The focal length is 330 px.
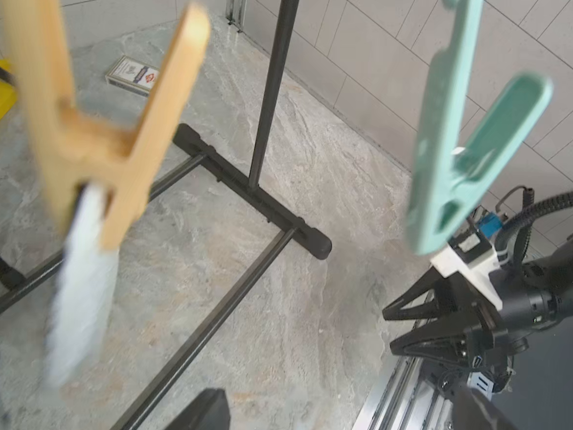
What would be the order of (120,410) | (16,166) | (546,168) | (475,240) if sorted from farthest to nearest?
(546,168) > (16,166) > (120,410) > (475,240)

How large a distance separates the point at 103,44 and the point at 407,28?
57.1cm

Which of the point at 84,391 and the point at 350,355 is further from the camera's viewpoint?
the point at 350,355

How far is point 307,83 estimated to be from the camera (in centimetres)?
83.9

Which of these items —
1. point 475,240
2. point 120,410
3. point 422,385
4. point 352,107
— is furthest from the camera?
point 352,107

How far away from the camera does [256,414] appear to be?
0.408 m

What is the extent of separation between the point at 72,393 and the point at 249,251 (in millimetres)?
243

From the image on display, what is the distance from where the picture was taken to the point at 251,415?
15.97 inches

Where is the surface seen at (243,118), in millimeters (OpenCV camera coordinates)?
(-78, -175, 659)

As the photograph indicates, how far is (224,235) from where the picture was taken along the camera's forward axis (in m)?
0.522

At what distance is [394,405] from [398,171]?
434 millimetres

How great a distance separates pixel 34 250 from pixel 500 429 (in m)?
0.521

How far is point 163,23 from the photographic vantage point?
0.740m

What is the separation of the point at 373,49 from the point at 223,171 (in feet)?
1.343

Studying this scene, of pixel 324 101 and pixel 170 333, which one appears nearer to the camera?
pixel 170 333

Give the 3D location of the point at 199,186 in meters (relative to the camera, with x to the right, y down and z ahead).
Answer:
(-0.133, -0.043, 0.557)

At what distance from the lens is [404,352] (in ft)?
1.037

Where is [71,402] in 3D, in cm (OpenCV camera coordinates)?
(-21.6, 18.0, 38.2)

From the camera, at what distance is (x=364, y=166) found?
0.676 m

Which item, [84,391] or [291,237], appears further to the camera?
[291,237]

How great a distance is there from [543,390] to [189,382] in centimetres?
56.5

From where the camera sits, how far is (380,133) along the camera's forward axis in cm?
77.5

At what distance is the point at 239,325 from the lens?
0.455 meters
